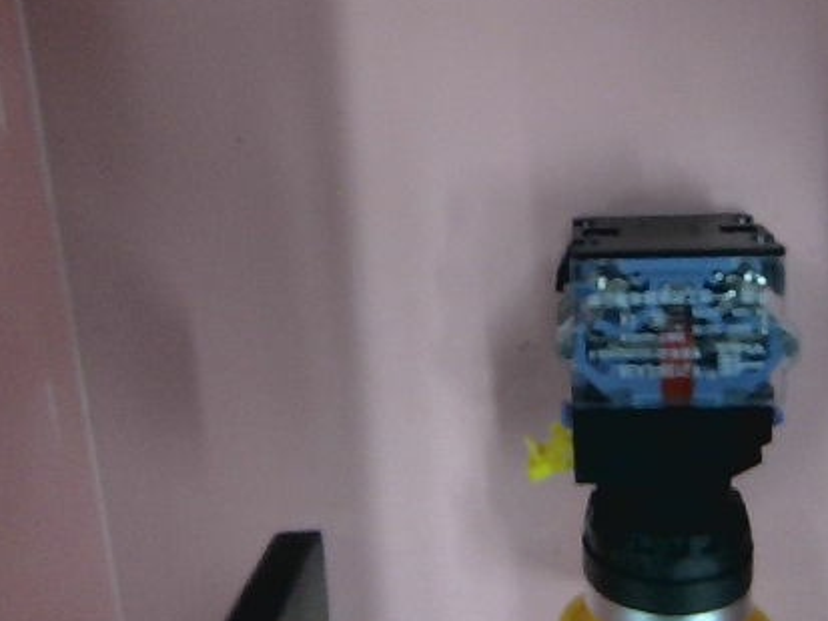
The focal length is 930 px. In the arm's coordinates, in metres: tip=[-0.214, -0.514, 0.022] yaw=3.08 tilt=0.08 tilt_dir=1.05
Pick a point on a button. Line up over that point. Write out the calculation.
Button: pixel (674, 353)
Spot straight below the gripper: (602, 548)
Offset right in the picture ≈ 0.011 m
Offset up in the picture ≈ 0.039 m
Picture right, in the arm's axes = (cos(yaw), sin(yaw)) = (cos(3.08), sin(3.08)) = (-0.998, 0.062)
Picture up, in the arm's axes = (-sin(yaw), cos(yaw)) = (-0.062, -0.998)
Move = offset right * picture right + offset up * picture up = 0.011 * (-0.998, 0.062) + 0.039 * (-0.062, -0.998) = (-0.013, -0.038) m
Goal = tip + move = (-0.214, -0.514) + (-0.013, -0.038) = (-0.227, -0.552) m
Length of the move = sqrt((-0.013)^2 + (-0.038)^2) = 0.040 m
Lined up already (within 0.02 m)? 0.040 >= 0.02, so no
